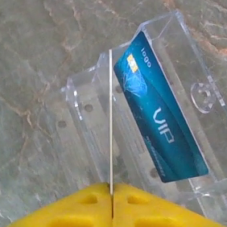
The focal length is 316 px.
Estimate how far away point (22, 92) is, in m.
0.266
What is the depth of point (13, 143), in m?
0.254
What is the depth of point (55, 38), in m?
0.280
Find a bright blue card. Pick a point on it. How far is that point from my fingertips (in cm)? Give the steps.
Where the fingertips would meet: at (116, 199), depth ~ 9.3 cm
Bright blue card: at (160, 120), depth ~ 18.6 cm
Forward = object depth - fingertip depth = 18.6 - 9.3 = 9.3 cm
Right of the fingertips ~ 2.6 cm
Down from the fingertips ~ -1.2 cm
Distance = sqrt(forward**2 + right**2 + down**2) = sqrt(9.3**2 + 2.6**2 + (-1.2)**2) = 9.7 cm
